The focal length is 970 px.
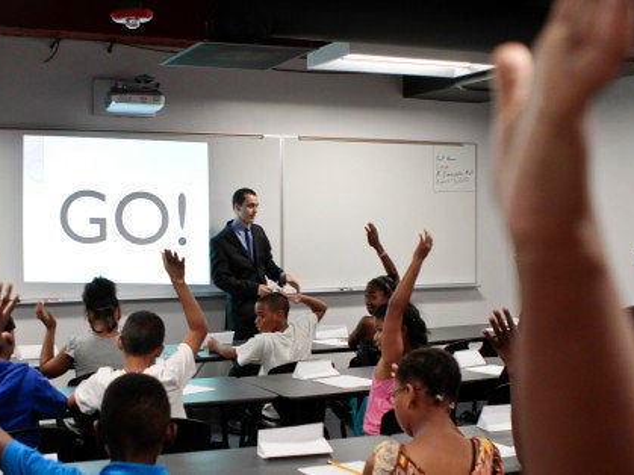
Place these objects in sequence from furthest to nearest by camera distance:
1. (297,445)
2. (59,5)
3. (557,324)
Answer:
(59,5) > (297,445) > (557,324)

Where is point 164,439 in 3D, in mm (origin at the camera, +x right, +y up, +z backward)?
(-399, -528, -2548)

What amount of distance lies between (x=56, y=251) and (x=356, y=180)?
9.21 ft

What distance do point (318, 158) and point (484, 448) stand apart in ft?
21.2

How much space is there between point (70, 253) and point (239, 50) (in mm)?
2573

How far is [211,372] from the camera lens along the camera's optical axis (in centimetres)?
846

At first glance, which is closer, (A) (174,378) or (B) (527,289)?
(B) (527,289)

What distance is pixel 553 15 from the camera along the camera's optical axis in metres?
0.32

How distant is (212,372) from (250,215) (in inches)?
56.8

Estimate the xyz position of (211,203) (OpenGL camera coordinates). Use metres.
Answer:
(-0.92, 0.29, -8.42)

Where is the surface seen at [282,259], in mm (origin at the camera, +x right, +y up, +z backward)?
(-312, -197, -8714)

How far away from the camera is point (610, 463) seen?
32 centimetres

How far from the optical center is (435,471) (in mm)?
2498

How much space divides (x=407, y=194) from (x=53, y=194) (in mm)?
3319

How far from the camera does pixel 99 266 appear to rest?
798cm

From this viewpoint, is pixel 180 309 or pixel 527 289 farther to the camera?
pixel 180 309

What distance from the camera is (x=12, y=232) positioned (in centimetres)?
776

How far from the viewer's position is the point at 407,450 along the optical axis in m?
2.55

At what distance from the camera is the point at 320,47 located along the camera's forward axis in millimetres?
6797

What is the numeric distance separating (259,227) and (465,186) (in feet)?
7.77

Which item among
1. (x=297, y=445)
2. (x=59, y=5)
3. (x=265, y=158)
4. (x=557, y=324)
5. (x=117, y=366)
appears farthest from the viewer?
(x=265, y=158)

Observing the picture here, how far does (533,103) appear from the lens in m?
0.32

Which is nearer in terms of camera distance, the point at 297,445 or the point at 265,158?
the point at 297,445
